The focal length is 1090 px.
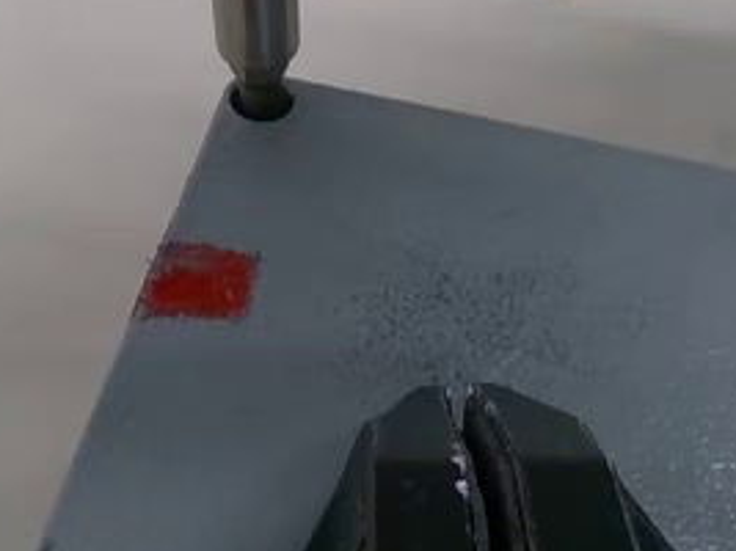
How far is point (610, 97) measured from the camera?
20.4 cm

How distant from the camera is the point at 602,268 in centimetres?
11.4

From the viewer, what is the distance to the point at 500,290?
0.111 m

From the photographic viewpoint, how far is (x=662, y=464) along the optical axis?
101mm

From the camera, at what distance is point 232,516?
0.305 feet

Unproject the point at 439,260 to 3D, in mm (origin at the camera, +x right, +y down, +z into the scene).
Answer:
(7, -2, 113)

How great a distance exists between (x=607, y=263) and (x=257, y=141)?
4.0cm

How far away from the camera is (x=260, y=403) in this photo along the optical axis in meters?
0.101

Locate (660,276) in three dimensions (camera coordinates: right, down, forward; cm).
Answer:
(3.1, 0.0, 11.4)

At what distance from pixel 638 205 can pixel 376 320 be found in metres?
0.034

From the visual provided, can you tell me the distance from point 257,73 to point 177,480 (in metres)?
0.049

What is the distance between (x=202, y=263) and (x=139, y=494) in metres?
0.027

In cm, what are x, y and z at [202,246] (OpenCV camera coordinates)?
(-1.7, -0.3, 11.2)

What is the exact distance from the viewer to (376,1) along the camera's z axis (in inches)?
8.42

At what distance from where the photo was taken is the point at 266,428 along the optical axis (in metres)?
0.100

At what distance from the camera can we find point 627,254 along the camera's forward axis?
0.379 feet
